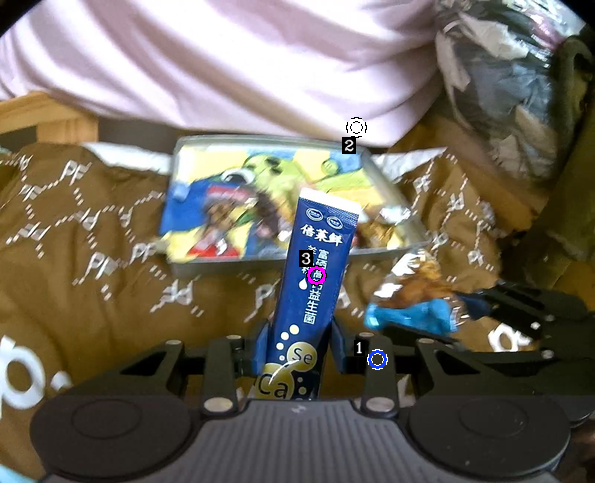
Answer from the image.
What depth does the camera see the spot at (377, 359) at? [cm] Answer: 8.2cm
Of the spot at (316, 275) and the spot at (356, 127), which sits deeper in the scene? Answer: The spot at (356, 127)
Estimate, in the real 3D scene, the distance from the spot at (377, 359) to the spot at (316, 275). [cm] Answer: 8.1cm
